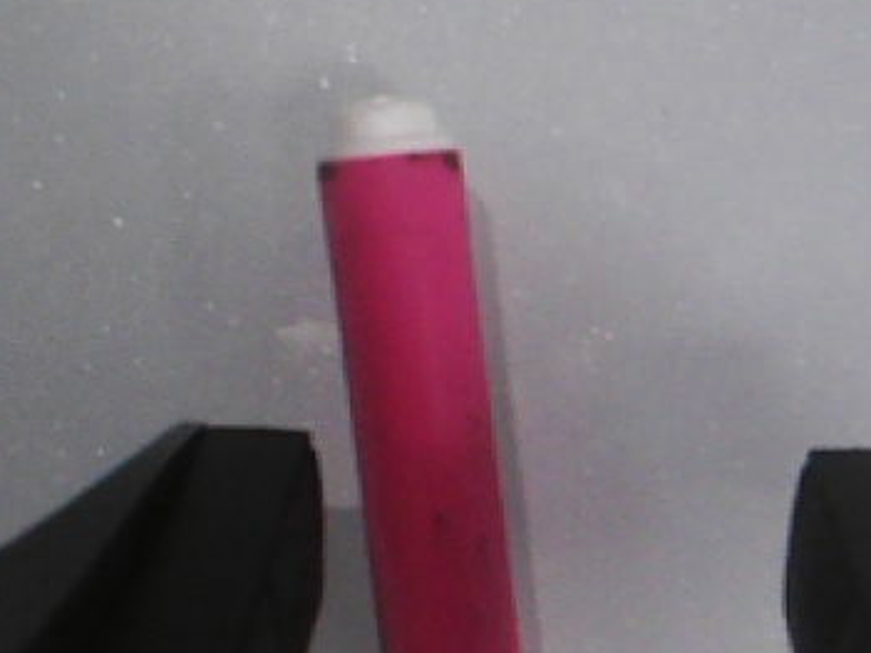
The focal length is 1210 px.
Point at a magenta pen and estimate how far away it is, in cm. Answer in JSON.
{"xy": [393, 182], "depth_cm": 12.7}
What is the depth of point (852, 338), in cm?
14.4
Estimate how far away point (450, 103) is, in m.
0.143
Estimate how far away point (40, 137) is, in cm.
14.3
